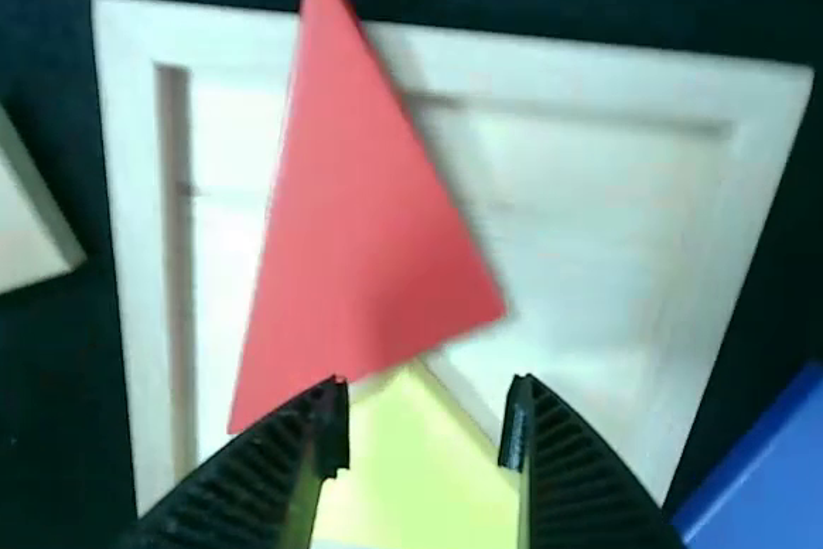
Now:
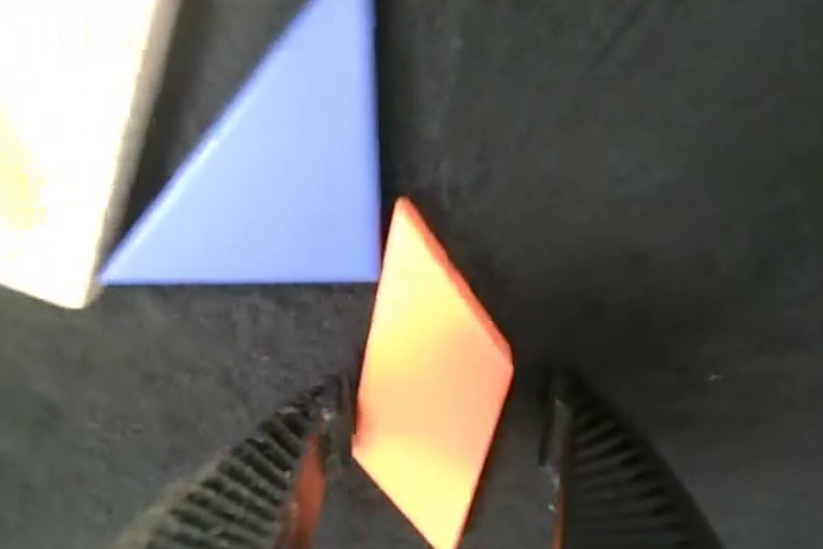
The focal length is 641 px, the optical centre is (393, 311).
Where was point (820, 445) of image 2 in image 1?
out of view
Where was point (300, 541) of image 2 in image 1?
on the gripper
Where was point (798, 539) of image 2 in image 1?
out of view
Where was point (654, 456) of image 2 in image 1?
on the gripper
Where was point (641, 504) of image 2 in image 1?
on the gripper
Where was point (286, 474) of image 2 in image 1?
on the gripper
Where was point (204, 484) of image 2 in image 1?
on the gripper
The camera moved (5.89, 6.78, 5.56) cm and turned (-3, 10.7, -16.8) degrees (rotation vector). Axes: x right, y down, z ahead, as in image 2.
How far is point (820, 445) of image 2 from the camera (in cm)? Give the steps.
In image 1: out of view, so can't triangulate
Depth ≈ 12.4 cm
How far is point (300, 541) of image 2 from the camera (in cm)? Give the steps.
In image 1: it moves with the camera, so can't triangulate
Depth ≈ 9.9 cm
